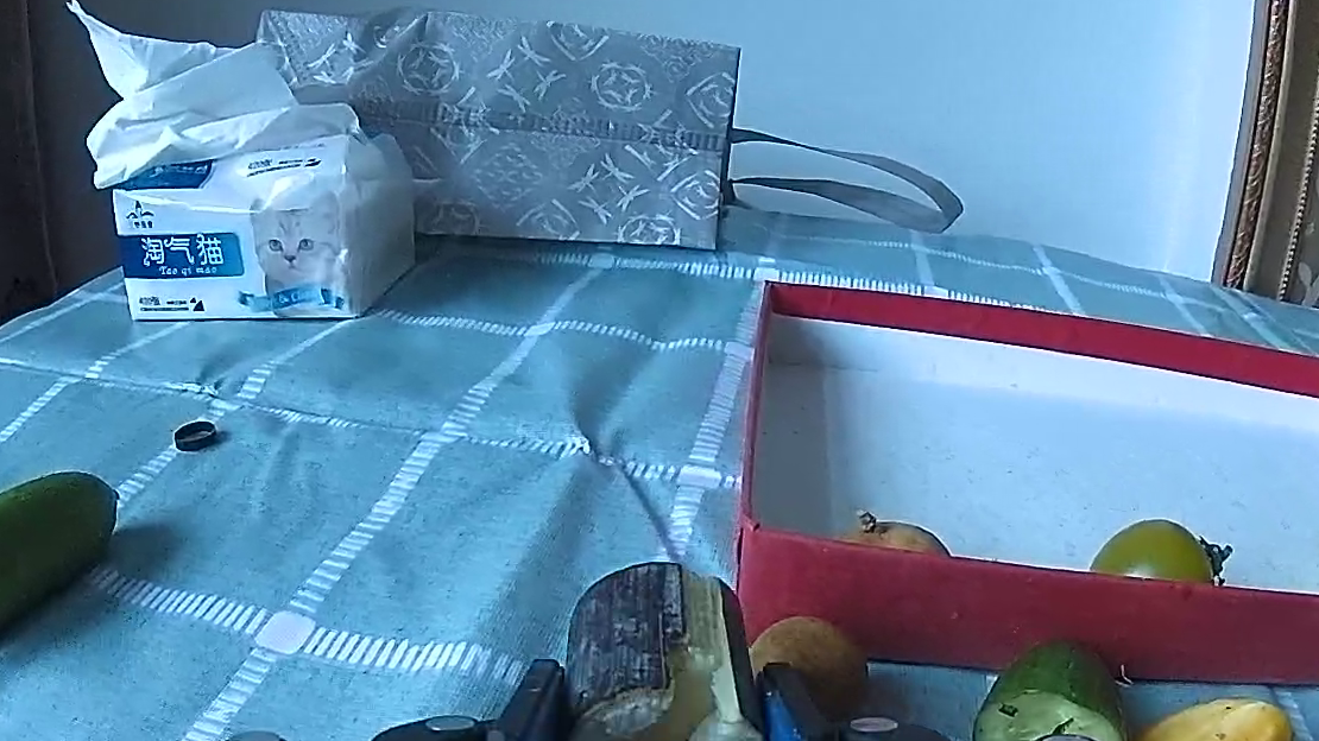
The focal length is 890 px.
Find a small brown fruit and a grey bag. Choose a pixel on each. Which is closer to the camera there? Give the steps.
Small brown fruit: pixel (845, 688), depth ≈ 17.8 cm
Grey bag: pixel (548, 131), depth ≈ 46.5 cm
Comparison: 17.8 < 46.5
Closer: small brown fruit
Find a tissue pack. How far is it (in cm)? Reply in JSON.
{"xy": [303, 227], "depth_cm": 35.6}
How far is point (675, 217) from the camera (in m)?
0.46
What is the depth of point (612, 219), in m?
0.46
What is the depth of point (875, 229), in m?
0.56
